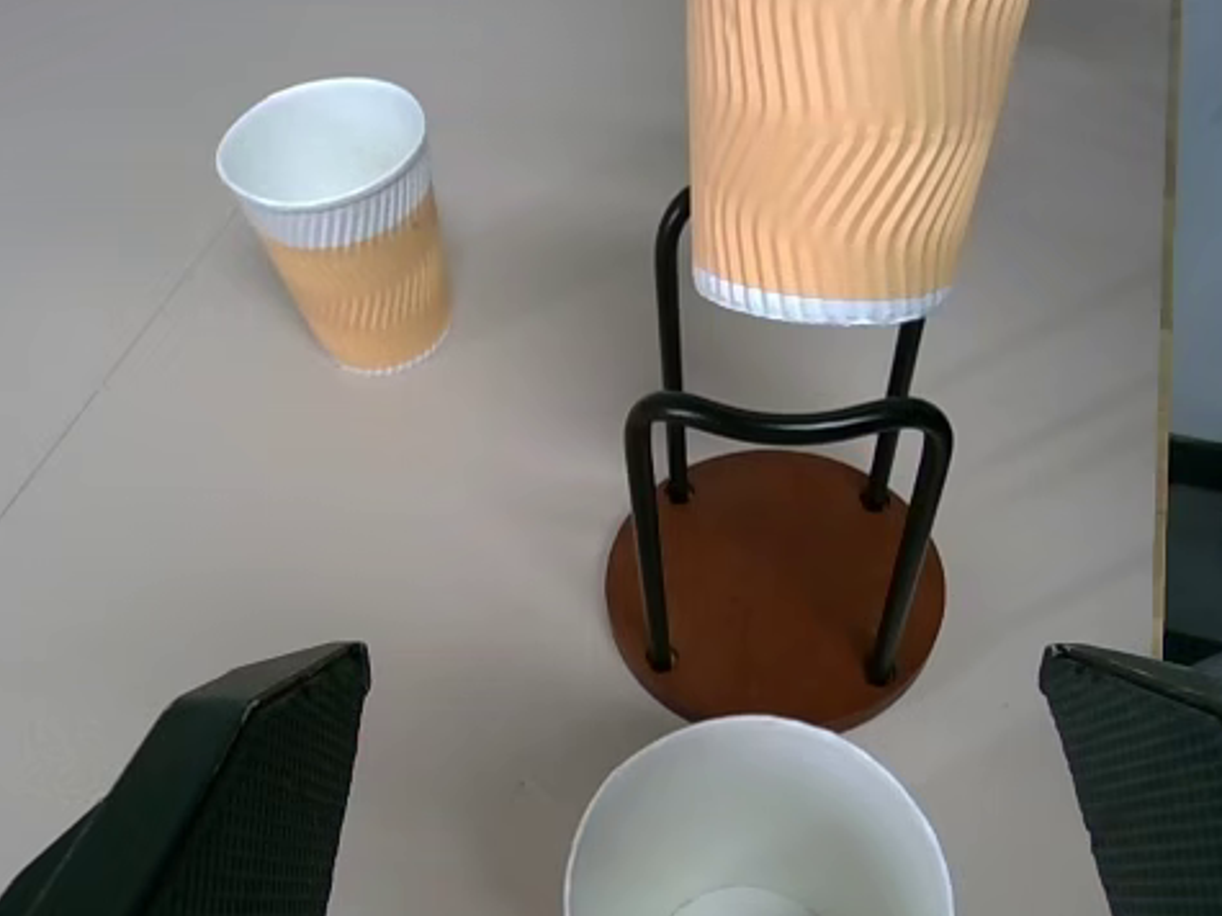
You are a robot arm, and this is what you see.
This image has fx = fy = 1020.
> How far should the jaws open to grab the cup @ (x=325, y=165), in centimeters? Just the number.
6.2
